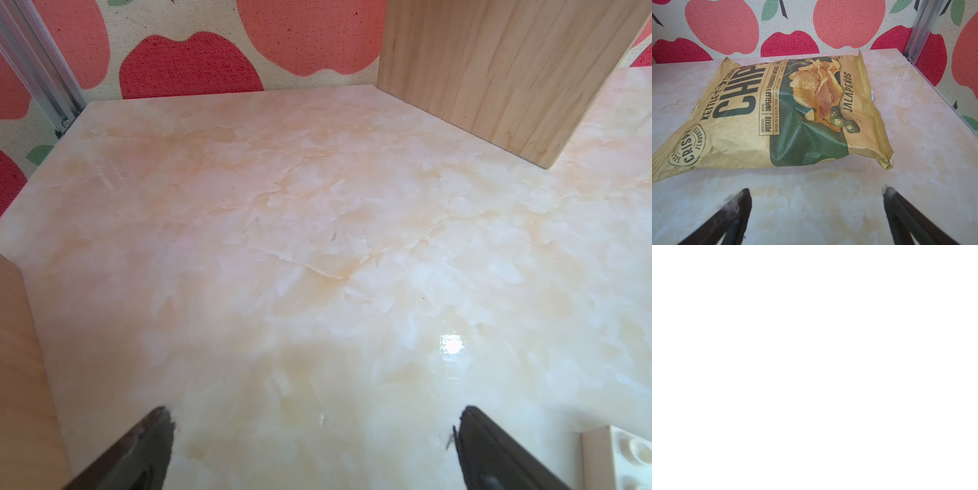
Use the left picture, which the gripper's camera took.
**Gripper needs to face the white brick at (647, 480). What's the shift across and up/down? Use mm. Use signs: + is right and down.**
[+130, +41]

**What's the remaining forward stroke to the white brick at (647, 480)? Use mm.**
5

